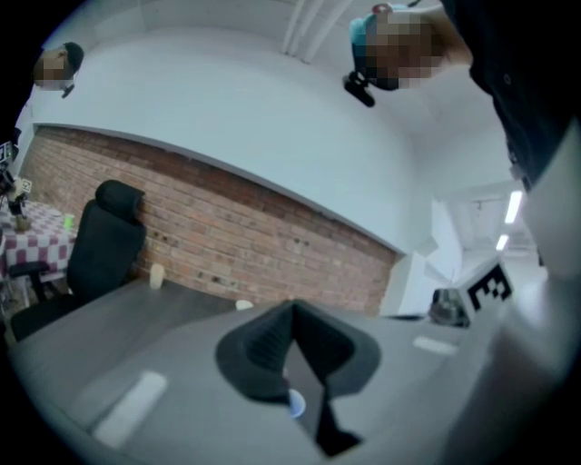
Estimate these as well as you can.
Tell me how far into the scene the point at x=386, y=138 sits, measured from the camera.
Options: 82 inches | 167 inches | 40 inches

40 inches

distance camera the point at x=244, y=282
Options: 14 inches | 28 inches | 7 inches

28 inches

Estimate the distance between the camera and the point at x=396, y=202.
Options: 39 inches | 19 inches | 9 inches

39 inches

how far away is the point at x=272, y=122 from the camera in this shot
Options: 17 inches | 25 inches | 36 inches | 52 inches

25 inches

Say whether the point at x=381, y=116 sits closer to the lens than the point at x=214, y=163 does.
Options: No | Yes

No

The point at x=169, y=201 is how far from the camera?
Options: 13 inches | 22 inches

22 inches

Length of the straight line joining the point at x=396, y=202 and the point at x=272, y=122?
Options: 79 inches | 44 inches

44 inches

